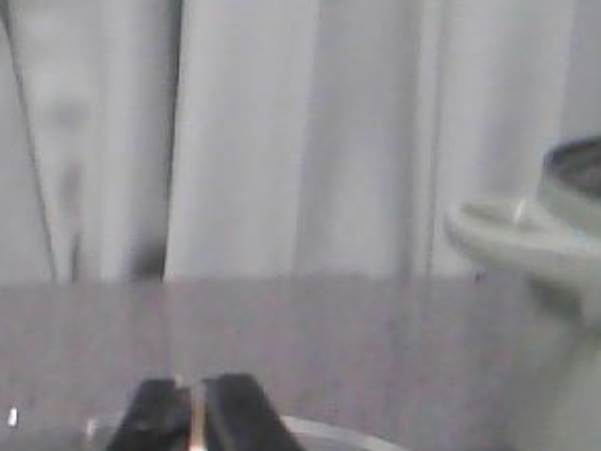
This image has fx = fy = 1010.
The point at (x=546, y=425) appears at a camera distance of 34.2 cm.
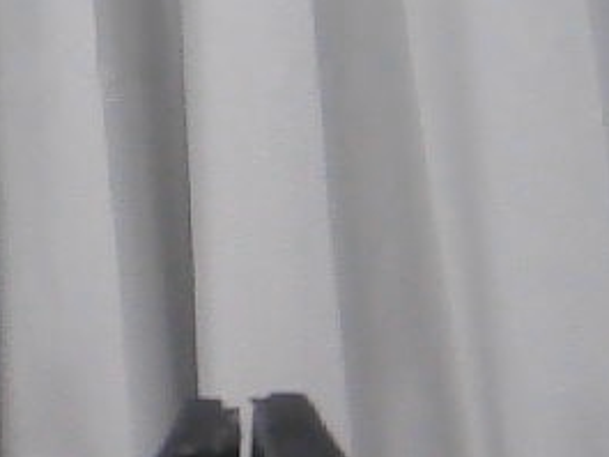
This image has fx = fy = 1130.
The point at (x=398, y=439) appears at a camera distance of 65.2 cm.
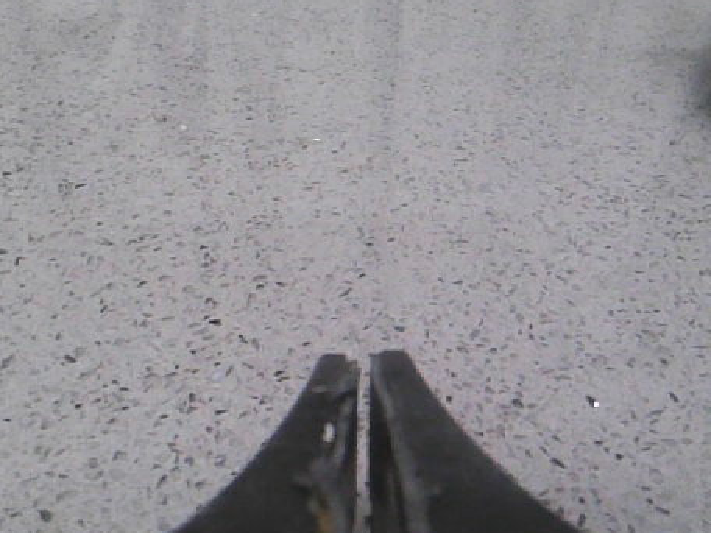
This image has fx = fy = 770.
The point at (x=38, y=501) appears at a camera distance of 15.2 cm.
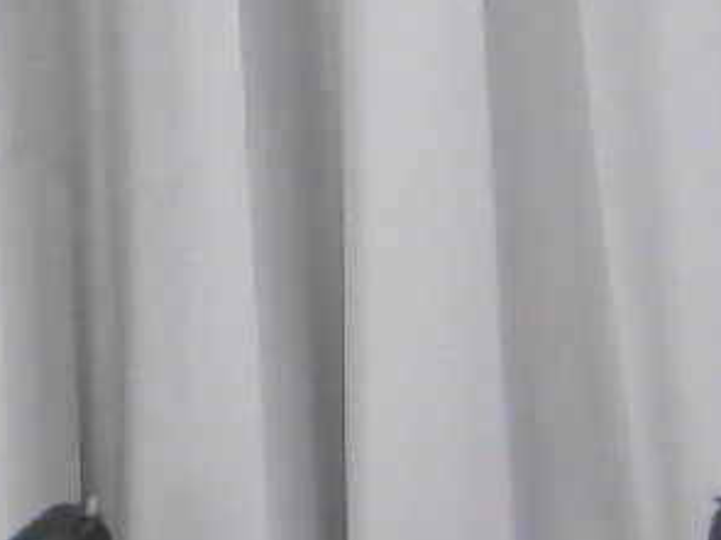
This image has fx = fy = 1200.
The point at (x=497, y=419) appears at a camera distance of 58.4 cm.
